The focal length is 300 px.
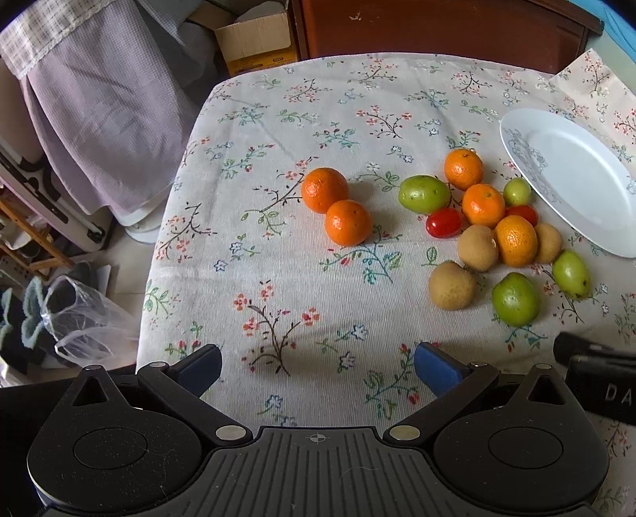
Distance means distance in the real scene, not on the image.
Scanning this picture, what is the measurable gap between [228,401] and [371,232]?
0.465 feet

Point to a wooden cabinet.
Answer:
(437, 28)

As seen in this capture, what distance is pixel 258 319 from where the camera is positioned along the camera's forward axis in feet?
0.577

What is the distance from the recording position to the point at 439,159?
224 millimetres

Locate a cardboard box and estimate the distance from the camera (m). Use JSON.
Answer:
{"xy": [254, 40], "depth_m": 0.373}

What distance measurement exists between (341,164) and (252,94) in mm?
178

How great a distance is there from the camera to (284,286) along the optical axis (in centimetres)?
18.5

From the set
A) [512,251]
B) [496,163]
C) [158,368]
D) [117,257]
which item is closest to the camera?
[158,368]

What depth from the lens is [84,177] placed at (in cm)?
42.2

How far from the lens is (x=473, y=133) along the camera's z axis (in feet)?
0.788

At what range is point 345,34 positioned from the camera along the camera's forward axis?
0.286m

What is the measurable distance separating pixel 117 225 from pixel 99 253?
9.7 cm

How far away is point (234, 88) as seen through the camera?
310 millimetres

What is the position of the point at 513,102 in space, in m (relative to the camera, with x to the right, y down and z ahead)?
(0.243, -0.215, 0.264)

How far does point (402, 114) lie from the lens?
0.255m

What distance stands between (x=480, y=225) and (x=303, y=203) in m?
0.126

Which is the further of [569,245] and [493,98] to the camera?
[493,98]

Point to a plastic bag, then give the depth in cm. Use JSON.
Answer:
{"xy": [85, 322], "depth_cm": 41.2}

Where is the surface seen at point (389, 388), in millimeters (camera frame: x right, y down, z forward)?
(38, 61, 150)

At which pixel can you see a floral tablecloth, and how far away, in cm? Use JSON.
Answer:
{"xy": [278, 286], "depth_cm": 18.5}

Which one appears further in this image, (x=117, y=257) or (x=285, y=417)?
(x=117, y=257)
